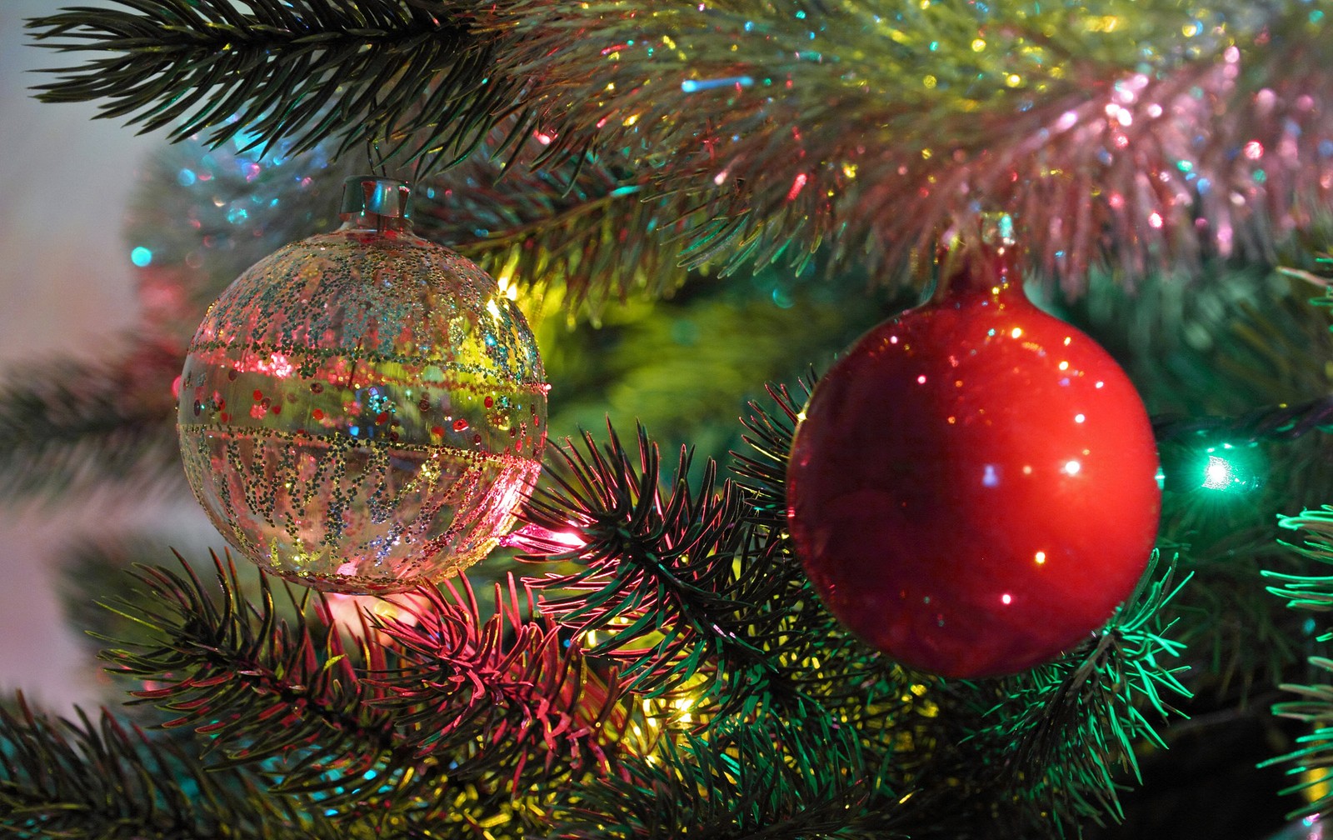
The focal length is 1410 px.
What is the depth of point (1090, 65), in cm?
16.1
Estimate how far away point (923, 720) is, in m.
0.259
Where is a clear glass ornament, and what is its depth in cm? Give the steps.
Location: (363, 406)
Endpoints: (339, 590), (395, 182)
Size in the image = √((395 - 339)² + (590 - 182)²) = 412 px
Physical size ≈ 6.9 cm
Depth = focal length · physical size / size in the image = 1410 · 6.9 / 412 = 23.6 cm
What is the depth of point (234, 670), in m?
0.233
